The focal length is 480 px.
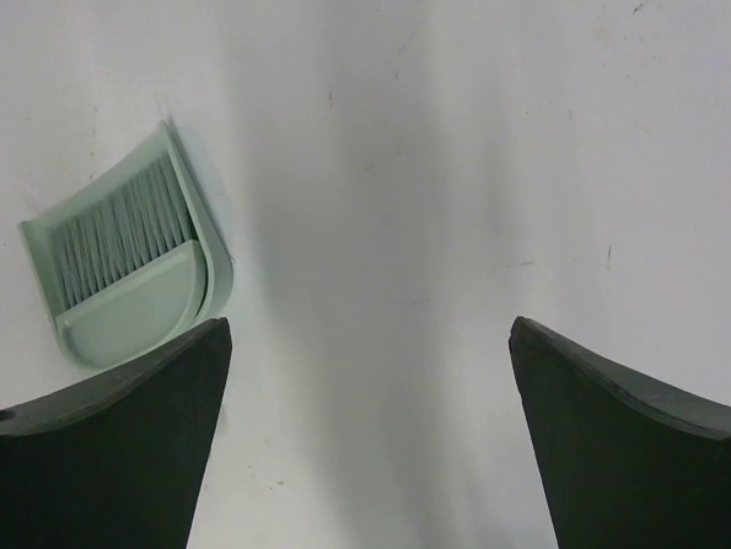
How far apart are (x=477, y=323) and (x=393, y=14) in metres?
0.177

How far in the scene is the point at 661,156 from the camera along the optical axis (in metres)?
0.234

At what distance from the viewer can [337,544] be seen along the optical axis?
1.039 ft

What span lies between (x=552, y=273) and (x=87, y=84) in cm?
31.9

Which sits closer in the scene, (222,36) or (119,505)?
(119,505)

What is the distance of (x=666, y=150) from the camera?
0.233m

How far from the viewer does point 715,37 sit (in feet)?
0.725

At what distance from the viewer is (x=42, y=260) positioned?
352 millimetres

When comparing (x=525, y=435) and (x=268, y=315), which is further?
(x=268, y=315)

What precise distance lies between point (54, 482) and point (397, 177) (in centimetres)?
22.8

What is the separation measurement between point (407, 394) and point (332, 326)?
0.201ft

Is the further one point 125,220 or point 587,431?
point 125,220

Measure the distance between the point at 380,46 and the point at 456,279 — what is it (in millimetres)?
136

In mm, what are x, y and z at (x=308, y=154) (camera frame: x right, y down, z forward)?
(-33, -71, 284)

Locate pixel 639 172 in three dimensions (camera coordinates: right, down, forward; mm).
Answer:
(138, -51, 237)

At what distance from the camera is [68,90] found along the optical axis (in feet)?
1.069

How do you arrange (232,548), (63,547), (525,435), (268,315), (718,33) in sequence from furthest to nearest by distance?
(232,548), (268,315), (525,435), (718,33), (63,547)

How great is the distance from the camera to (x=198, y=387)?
124 millimetres

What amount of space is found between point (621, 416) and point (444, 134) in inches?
8.06

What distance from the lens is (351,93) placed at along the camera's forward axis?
27.2cm

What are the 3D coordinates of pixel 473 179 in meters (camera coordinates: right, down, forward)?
(0.059, -0.051, 0.260)

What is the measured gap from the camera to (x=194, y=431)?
0.121 m

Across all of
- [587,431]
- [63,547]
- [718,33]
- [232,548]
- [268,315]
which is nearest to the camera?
[63,547]
